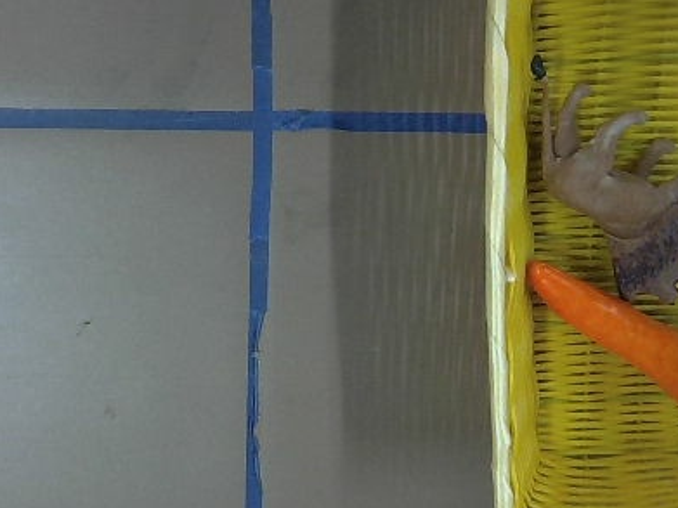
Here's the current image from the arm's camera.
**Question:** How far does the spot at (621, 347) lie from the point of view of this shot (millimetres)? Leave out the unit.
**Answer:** 408

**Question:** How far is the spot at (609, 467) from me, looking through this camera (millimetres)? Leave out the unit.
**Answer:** 447

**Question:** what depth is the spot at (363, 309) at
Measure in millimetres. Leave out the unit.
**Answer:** 433

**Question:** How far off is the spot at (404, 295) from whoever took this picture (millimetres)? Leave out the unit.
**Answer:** 433

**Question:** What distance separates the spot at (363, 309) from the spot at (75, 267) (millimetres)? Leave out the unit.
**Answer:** 154

